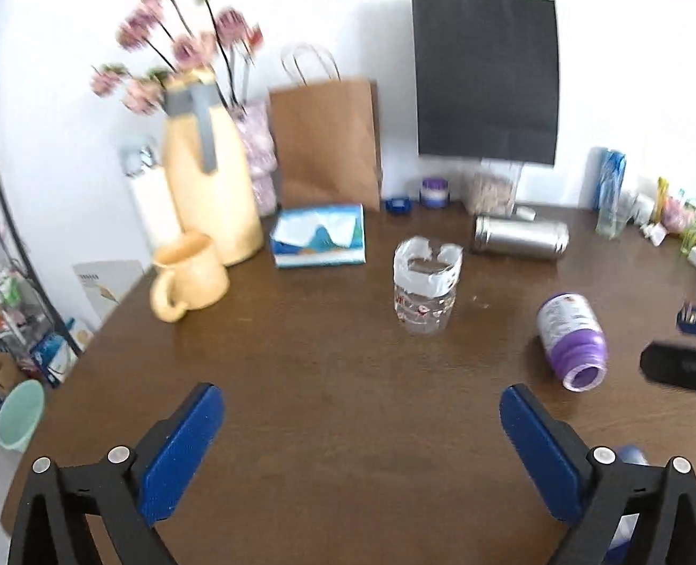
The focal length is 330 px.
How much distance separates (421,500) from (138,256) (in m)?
1.007

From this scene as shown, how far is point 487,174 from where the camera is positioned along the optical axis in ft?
1.772

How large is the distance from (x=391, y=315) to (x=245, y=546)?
29.2 cm

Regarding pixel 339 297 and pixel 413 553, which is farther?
pixel 339 297

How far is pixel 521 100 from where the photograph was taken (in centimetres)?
42.8

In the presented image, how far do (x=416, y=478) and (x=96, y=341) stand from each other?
0.455m

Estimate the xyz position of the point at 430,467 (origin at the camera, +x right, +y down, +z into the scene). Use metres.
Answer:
(0.065, 0.149, 0.229)

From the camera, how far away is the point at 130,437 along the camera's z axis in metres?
0.255

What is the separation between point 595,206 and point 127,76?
1.100m

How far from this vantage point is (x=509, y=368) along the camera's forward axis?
30.1 centimetres

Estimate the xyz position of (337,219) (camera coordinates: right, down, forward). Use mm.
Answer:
(-16, -92, 479)

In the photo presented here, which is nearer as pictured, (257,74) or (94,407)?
(94,407)

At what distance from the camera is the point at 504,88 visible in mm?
425

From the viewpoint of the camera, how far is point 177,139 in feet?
1.290

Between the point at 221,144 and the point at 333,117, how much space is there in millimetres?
235

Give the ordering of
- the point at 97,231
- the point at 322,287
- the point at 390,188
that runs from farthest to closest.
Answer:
the point at 97,231 → the point at 390,188 → the point at 322,287

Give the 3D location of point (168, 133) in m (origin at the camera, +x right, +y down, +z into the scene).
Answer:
(-0.269, -0.223, 0.400)

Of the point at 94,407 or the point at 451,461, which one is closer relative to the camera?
the point at 451,461

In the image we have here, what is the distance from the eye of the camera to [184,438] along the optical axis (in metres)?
0.078

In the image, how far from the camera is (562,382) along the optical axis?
25.1cm

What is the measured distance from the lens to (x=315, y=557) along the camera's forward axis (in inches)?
6.83

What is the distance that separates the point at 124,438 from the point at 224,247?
31.8 centimetres

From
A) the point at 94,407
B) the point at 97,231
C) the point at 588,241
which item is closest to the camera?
the point at 94,407
